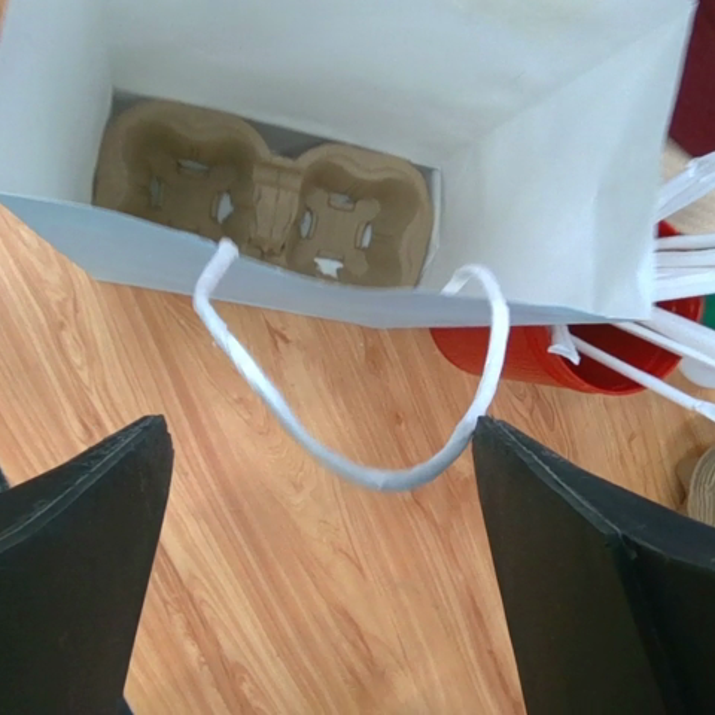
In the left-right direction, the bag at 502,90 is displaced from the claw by 8.7 centimeters right.
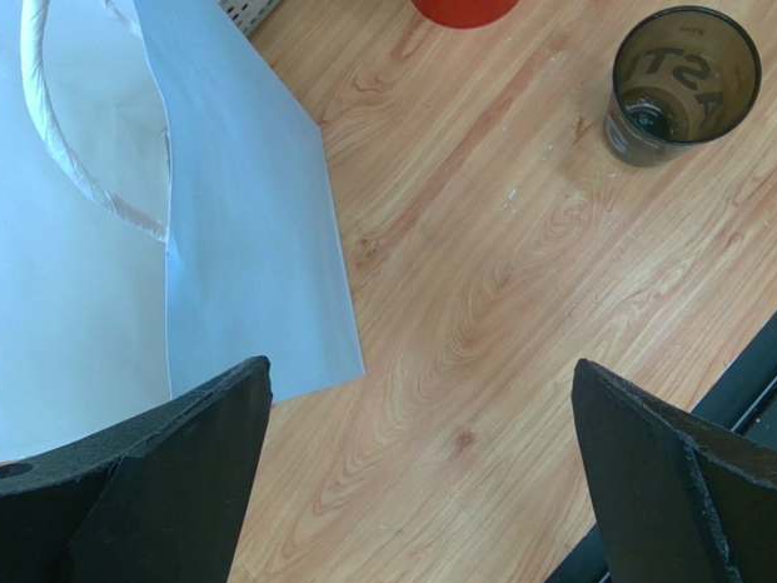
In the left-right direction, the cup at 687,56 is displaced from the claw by 18.1 centimeters right.
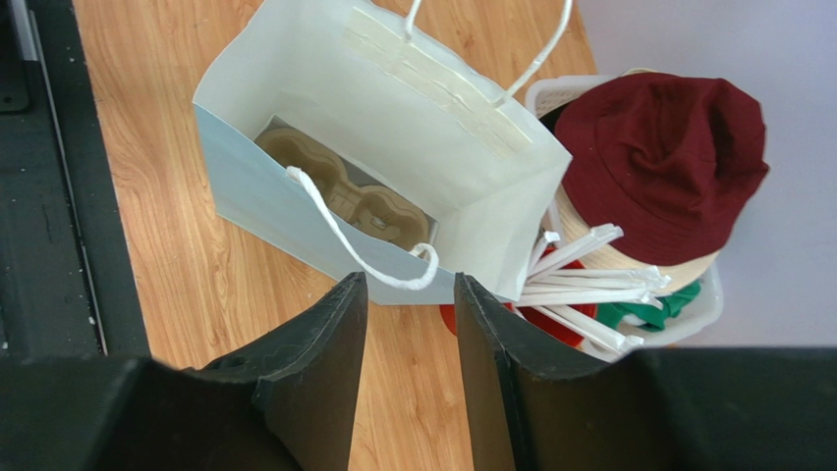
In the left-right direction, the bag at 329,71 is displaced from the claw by 6.5 centimeters left.
